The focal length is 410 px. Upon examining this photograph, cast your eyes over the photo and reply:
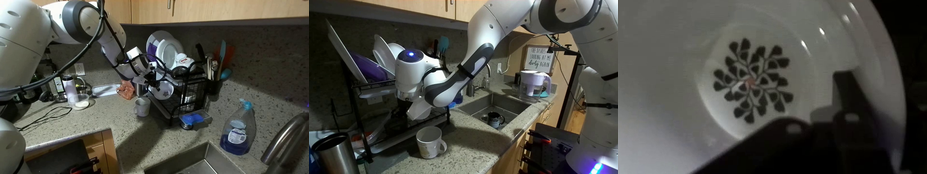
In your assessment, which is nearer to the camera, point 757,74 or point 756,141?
point 756,141

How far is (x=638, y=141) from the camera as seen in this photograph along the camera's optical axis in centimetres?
19.6

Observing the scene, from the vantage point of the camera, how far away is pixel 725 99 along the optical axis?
20.6cm

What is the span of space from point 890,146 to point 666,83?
4.38 inches

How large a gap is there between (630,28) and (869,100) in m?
0.106

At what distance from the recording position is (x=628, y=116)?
7.65 inches

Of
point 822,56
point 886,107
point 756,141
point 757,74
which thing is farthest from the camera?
point 757,74

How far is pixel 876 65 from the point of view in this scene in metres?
0.140

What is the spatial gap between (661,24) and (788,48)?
0.191 ft

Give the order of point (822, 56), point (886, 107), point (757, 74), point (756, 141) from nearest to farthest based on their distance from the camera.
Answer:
point (756, 141), point (886, 107), point (822, 56), point (757, 74)

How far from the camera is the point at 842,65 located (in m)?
0.168

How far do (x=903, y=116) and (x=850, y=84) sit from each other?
0.025 meters

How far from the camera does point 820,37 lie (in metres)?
0.171

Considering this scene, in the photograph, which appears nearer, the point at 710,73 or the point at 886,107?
the point at 886,107

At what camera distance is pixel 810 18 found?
0.168 m

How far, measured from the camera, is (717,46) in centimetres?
19.9

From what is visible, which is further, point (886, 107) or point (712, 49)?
point (712, 49)

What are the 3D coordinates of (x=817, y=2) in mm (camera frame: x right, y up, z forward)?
(17, 32, 155)

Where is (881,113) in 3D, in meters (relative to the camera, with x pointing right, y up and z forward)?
(0.037, -0.009, 0.141)

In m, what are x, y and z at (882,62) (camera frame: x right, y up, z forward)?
(0.037, 0.008, 0.137)

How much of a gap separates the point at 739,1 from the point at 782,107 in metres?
0.054

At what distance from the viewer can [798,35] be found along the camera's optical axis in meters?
0.182
